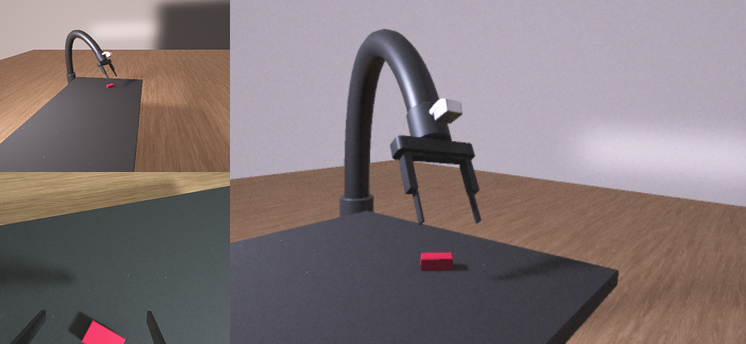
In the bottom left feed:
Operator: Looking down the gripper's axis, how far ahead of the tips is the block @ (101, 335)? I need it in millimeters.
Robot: 38
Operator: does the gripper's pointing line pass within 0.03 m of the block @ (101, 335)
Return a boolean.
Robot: False
